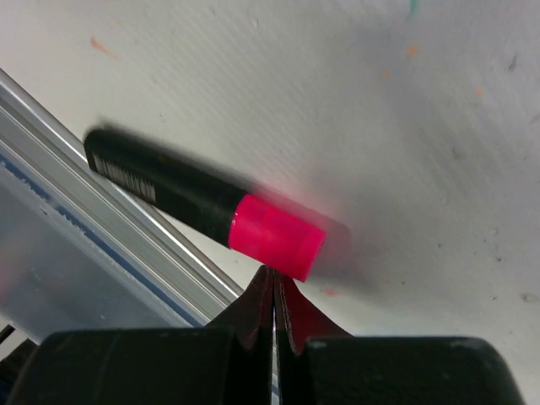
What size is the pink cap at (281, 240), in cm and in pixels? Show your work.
Real size: about 3.3 cm
Endpoints: (233, 217), (315, 257)
Size in pixels = sqrt((315 - 233)^2 + (257 - 217)^2) = 91 px
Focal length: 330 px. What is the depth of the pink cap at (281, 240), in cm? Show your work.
Depth = focal length * real size / size in pixels = 330 * 3.3 / 91 = 12.0 cm
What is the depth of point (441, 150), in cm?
9.0
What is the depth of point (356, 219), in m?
0.117
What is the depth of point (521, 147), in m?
0.082
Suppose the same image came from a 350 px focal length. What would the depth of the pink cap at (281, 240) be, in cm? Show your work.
Depth = focal length * real size / size in pixels = 350 * 3.3 / 91 = 12.7 cm
